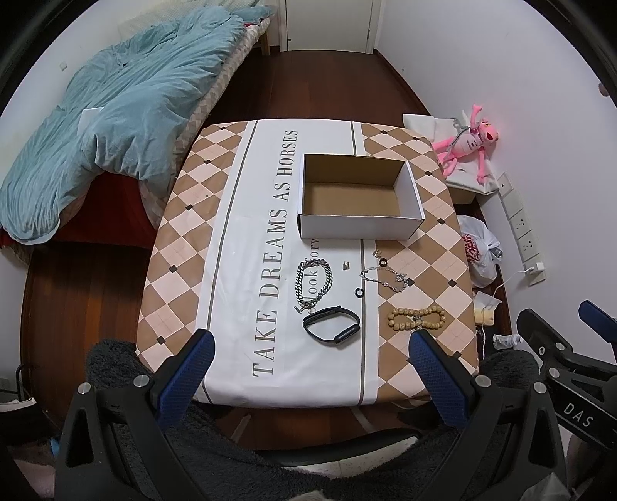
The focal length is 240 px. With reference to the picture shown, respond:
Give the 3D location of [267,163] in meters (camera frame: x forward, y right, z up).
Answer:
(0.433, -0.084, 0.193)

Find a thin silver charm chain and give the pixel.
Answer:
(385, 278)

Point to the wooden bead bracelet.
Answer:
[417, 317]

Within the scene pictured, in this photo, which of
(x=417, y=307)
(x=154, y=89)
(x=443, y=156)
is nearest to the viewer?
(x=417, y=307)

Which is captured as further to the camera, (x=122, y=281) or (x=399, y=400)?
(x=122, y=281)

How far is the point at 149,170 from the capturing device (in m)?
0.384

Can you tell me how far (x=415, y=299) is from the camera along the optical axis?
0.338m

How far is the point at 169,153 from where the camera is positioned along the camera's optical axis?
415 millimetres

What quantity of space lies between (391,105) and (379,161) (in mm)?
1327

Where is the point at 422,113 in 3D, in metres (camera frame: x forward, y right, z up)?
(1.186, 0.733, 0.967)

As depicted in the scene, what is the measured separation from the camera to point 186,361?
0.080 meters

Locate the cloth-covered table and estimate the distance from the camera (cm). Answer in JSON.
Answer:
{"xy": [246, 347], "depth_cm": 31.0}

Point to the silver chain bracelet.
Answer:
[313,284]

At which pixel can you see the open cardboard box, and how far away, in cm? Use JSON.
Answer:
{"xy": [360, 200], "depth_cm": 39.9}

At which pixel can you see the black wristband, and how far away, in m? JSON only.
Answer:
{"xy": [331, 323], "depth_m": 0.325}

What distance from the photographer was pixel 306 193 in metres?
0.404

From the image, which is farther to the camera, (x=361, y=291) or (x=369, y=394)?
(x=361, y=291)

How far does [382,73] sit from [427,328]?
6.947ft

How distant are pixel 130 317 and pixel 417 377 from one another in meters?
1.013

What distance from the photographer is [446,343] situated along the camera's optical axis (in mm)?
311

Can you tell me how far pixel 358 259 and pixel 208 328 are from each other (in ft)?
0.821

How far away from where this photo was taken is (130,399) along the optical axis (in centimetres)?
5.1

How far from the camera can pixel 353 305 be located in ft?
1.098
